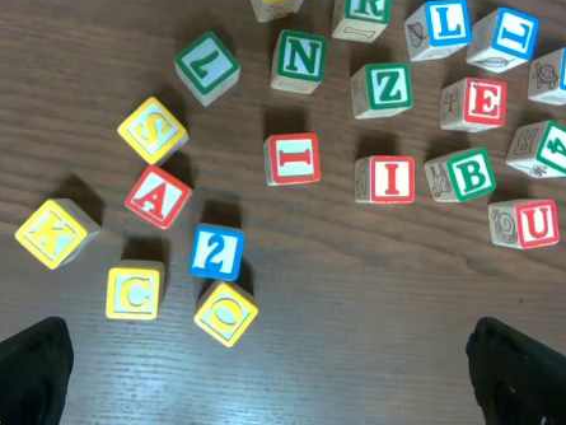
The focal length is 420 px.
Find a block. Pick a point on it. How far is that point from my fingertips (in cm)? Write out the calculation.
Where the fingertips would meet: at (262, 342), depth: about 9.5 cm
Block: at (57, 229), depth: about 23.9 cm
Forward = object depth - fingertip depth = 23.9 - 9.5 = 14.4 cm
Right of the fingertips: about -12.0 cm
Down from the fingertips: about -1.4 cm
Straight-line distance = sqrt(forward^2 + right^2 + down^2) = sqrt(14.4^2 + (-12.0)^2 + (-1.4)^2) = 18.8 cm
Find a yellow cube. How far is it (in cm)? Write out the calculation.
Location: (151, 130)
Edges: (134, 113), (172, 151)
Span in the image = sqrt((172 - 134)^2 + (151 - 113)^2) = 54 px
Physical span: about 3.2 cm
Depth = focal length * physical span / span in the image = 420 * 3.2 / 54 = 24.9 cm
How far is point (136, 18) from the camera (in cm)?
27.5
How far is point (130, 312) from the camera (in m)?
0.244
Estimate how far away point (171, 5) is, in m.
0.278
